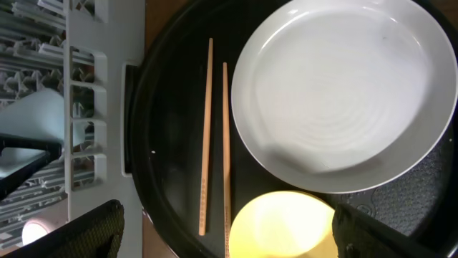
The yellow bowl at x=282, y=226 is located 18.3 centimeters from the end effector's fingertips.
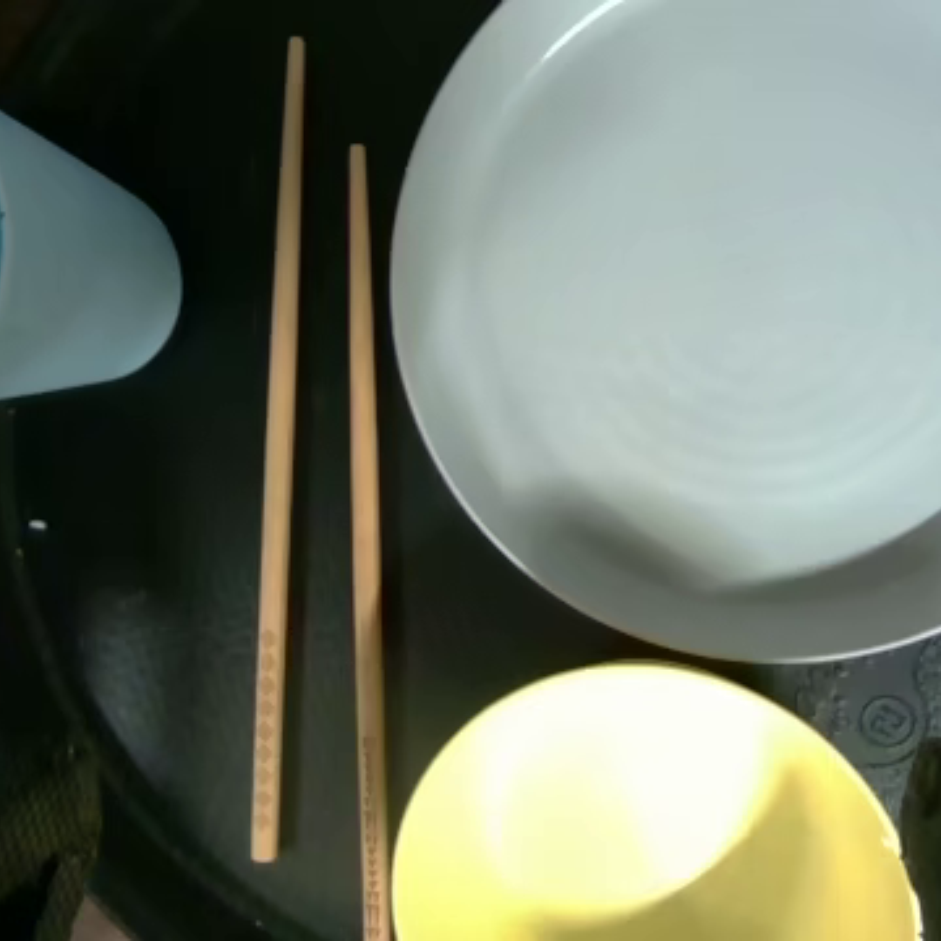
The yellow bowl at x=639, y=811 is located 16.1 centimeters from the end effector's fingertips.
